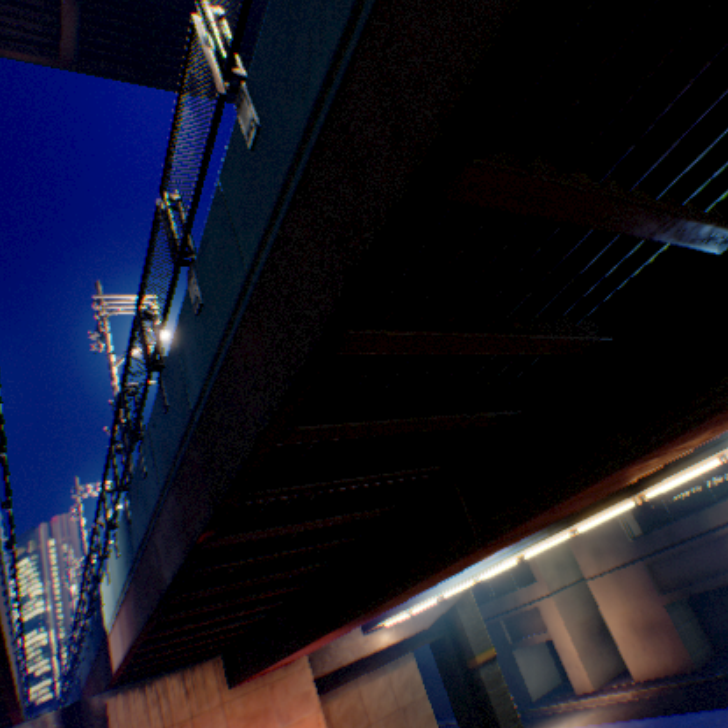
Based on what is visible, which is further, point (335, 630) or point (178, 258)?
point (335, 630)

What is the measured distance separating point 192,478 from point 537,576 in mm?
33250

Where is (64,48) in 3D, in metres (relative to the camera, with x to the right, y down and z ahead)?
(-8.20, -8.87, 16.91)

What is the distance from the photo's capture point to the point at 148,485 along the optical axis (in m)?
10.7

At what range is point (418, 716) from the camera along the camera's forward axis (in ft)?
81.6

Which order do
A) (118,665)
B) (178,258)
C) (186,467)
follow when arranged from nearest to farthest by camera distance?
(178,258) → (186,467) → (118,665)

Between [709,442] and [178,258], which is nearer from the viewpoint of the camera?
[178,258]

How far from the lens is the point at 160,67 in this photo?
60.2 ft

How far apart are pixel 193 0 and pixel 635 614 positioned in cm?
3387

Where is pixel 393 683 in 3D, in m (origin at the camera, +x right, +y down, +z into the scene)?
(1.53, 14.14, 25.25)

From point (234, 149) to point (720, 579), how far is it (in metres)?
30.0

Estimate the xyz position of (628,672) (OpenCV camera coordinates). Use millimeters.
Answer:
(16170, 18690, 32392)

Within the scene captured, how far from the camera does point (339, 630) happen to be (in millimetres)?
14237

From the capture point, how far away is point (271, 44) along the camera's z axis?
463 centimetres

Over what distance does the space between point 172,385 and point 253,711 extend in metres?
16.6

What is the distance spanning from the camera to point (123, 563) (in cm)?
1414

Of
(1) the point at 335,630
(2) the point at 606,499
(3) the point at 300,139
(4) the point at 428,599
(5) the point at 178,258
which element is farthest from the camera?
(4) the point at 428,599

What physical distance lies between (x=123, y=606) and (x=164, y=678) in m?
6.72

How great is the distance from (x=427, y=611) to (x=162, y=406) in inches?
772

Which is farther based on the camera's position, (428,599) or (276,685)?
(276,685)

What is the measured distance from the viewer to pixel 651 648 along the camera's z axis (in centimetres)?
2907

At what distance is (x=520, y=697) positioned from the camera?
1517 inches

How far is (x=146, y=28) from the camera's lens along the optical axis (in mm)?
17220
